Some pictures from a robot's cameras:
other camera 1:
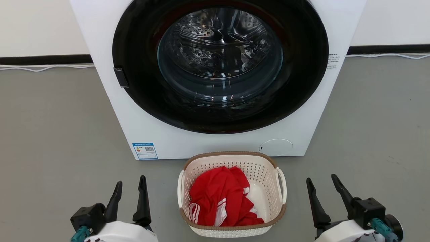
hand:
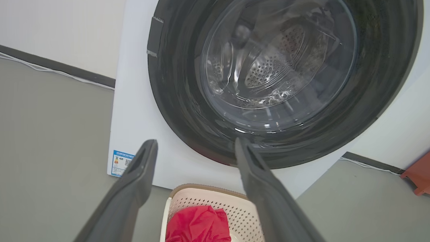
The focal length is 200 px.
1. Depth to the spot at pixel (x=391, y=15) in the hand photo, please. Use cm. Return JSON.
{"value_cm": 32.7}
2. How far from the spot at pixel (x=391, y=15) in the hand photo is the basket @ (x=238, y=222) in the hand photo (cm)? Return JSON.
{"value_cm": 58.5}
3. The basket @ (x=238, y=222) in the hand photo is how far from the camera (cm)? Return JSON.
{"value_cm": 59.6}
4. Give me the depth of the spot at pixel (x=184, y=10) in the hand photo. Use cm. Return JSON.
{"value_cm": 31.8}
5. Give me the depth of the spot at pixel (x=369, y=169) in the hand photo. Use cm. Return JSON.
{"value_cm": 121.0}
